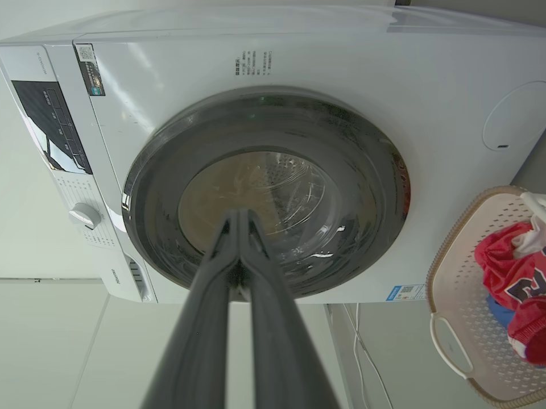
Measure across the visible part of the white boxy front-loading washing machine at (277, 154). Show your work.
Actual size: about 81.9 cm
Edges: (41, 154), (528, 154)
Size in pixels = 528 - 41 = 487 px
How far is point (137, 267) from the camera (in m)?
0.623
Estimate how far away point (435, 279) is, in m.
0.532
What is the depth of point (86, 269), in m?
1.537
